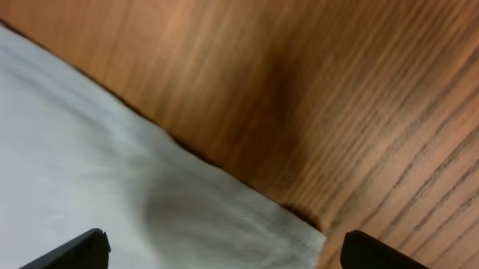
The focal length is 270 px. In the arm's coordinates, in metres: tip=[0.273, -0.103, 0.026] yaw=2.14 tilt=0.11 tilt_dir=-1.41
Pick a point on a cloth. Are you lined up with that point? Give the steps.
Cloth: pixel (76, 168)
Where the gripper would land: (232, 189)
Gap right in the image ≈ -0.082 m
Gap up in the image ≈ 0.005 m
Image right, in the arm's axes = (cos(yaw), sin(yaw)) = (cos(2.14), sin(2.14)) = (-0.539, 0.842)
Image up, in the arm's axes = (-sin(yaw), cos(yaw)) = (-0.842, -0.539)
Move = gap right * image right + gap up * image up = -0.082 * (-0.539, 0.842) + 0.005 * (-0.842, -0.539) = (0.040, -0.072) m
Goal = tip + move = (0.273, -0.103) + (0.040, -0.072) = (0.313, -0.175) m
Distance to move = sqrt(0.040^2 + (-0.072)^2) = 0.082 m
Lined up (within 0.02 m)? 0.082 >= 0.02, so no
